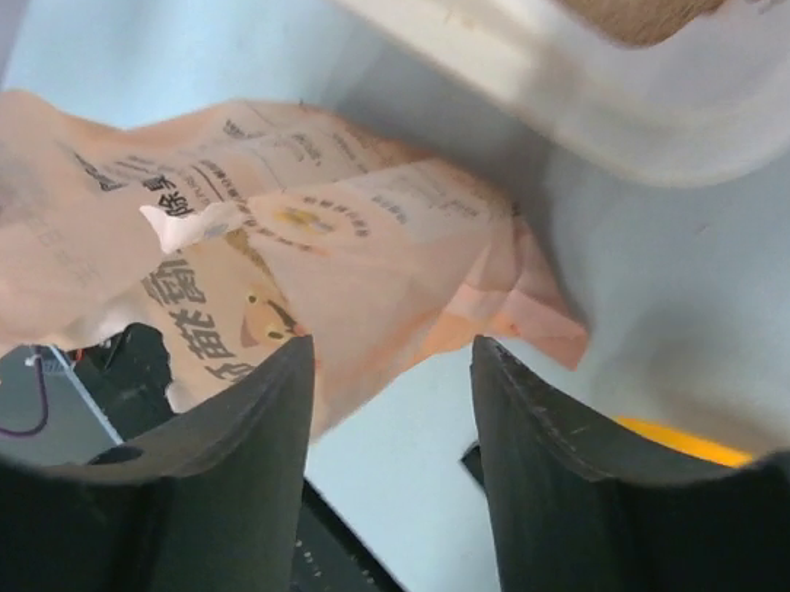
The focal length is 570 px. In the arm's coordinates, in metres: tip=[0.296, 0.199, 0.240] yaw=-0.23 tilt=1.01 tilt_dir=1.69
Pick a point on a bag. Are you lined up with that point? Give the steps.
Bag: pixel (273, 242)
Going straight down, the gripper lands at: (569, 320)
Offset right in the picture: about -0.058 m
Offset up in the picture: about 0.032 m
Picture right, in the arm's axes = (cos(yaw), sin(yaw)) = (cos(-0.23), sin(-0.23)) = (0.974, -0.228)
Picture up, in the arm's axes = (-sin(yaw), cos(yaw)) = (0.228, 0.974)
Move = offset right * picture right + offset up * picture up = -0.058 * (0.974, -0.228) + 0.032 * (0.228, 0.974) = (-0.049, 0.044) m
New position = tip + move = (0.296, 0.199) + (-0.049, 0.044) = (0.247, 0.243) m
Distance to move = sqrt((-0.049)^2 + 0.044^2) = 0.066 m
Lined up (within 0.02 m)? 0.066 >= 0.02, so no
